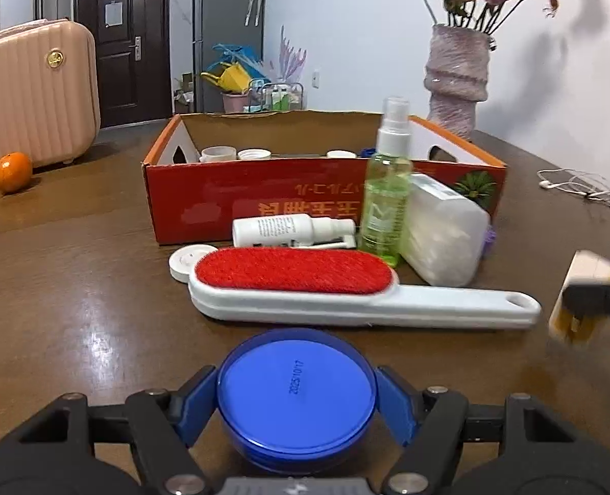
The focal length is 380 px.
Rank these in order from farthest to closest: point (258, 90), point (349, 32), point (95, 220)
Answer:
point (258, 90)
point (349, 32)
point (95, 220)

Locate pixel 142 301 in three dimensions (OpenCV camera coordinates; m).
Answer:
(-0.110, 0.035, 0.239)

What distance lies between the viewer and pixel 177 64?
4.076 m

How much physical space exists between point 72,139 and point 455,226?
541mm

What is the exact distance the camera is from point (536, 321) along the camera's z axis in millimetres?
222

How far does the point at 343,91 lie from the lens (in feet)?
5.428

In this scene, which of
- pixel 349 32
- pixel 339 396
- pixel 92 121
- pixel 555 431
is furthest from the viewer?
pixel 349 32

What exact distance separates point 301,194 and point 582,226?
377mm

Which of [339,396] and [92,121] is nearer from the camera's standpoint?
[339,396]

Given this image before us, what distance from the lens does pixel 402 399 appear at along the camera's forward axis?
0.111 metres

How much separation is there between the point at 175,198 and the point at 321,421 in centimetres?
21.5

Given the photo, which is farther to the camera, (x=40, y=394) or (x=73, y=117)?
(x=73, y=117)

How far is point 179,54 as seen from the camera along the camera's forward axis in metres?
4.015

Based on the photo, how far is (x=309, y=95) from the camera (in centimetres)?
203.5

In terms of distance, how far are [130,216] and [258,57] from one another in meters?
2.882

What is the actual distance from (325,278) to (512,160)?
60.2 cm

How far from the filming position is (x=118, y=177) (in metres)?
0.452

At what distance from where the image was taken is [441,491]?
0.185ft

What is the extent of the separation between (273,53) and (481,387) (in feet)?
9.128

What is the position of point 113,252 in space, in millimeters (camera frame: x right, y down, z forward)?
(-160, 2, 292)

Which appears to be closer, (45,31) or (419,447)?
(419,447)

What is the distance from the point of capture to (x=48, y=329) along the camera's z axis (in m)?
0.207

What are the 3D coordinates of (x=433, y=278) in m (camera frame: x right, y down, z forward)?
(0.090, 0.020, 0.257)
